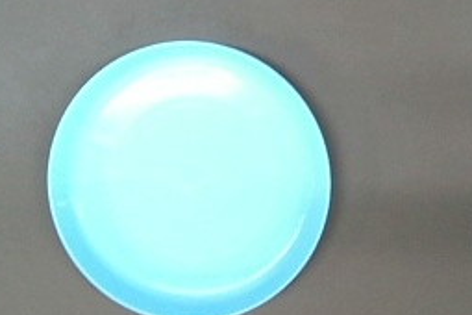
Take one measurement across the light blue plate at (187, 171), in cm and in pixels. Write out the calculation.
Real size ≈ 18.4 cm
Edges: (49, 181), (330, 181)
Size in the image = 330 − 49 = 281 px
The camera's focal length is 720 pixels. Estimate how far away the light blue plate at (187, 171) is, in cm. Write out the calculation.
Depth = focal length × real size / size in the image = 720 × 18.4 / 281 = 47.1 cm
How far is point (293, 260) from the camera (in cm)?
47.4
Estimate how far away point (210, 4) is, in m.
0.47
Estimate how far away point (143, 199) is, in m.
0.48
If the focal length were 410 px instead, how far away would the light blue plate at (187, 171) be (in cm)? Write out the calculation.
Depth = focal length × real size / size in the image = 410 × 18.4 / 281 = 26.8 cm
